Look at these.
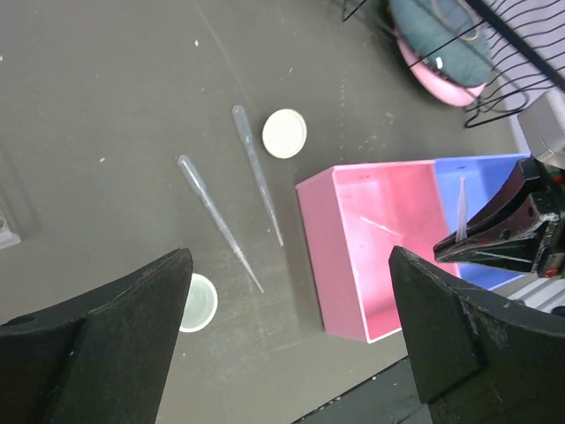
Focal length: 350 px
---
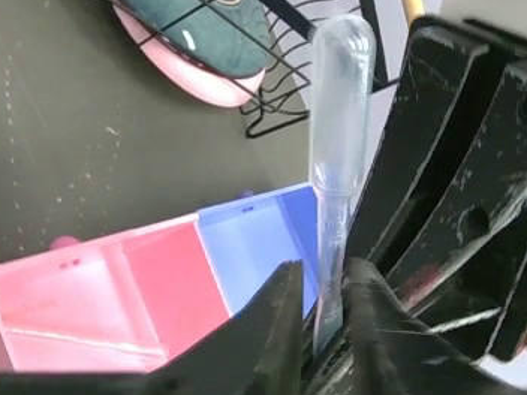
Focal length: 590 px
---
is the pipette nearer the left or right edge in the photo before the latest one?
left
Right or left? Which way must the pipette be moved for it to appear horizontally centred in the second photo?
left
